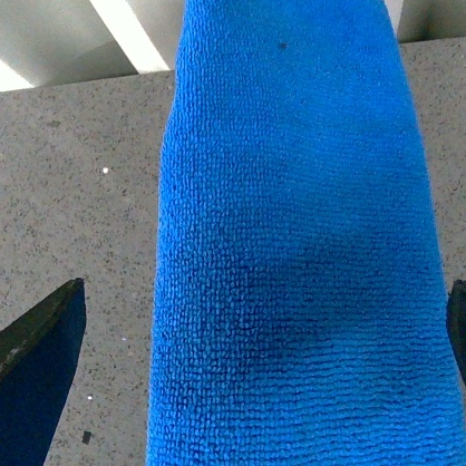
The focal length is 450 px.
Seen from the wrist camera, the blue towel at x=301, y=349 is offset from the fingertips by 0.016 metres to the right.
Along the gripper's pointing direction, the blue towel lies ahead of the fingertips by 0.017 metres.
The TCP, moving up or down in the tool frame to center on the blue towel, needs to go 0.036 metres down.
